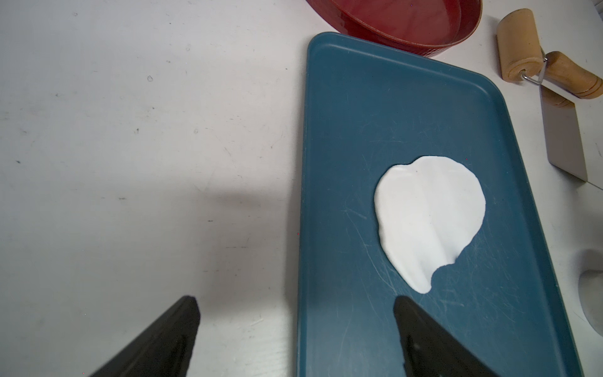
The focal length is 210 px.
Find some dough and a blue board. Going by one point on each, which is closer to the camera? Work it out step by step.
Dough: at (430, 200), depth ≈ 20.7 cm
Blue board: at (394, 106), depth ≈ 23.5 cm
Depths: 20.7 < 23.5
Answer: dough
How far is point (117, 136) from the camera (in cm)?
16.4
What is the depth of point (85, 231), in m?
0.144
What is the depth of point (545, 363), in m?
0.191
